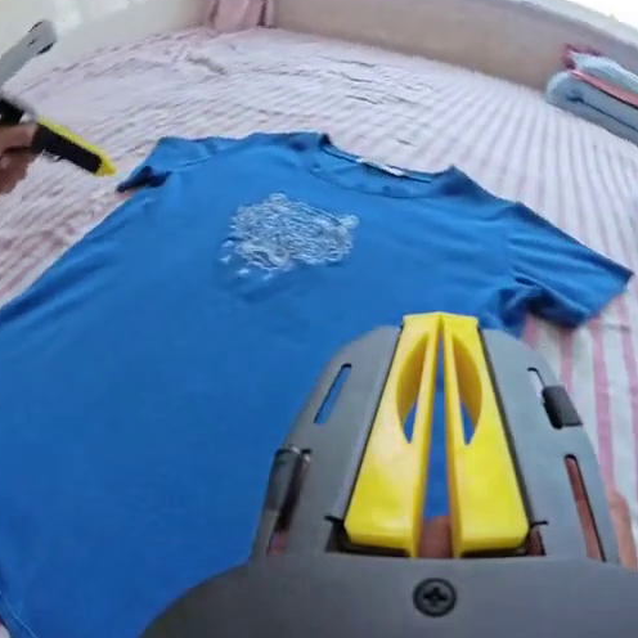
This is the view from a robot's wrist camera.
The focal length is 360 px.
What's the difference between how far point x=565, y=108 is and how far point x=243, y=544 is from the camera? Report lengths in inches.
Answer:
39.0 inches.
What's the difference between how far point x=515, y=122 is and how far point x=464, y=209 is from the camera? Report lengths in inches.
Answer:
16.8 inches.
What's the difference between how far point x=489, y=148 is and how far point x=205, y=462 is from the camera? Report lengths in inches.
Answer:
19.2 inches.
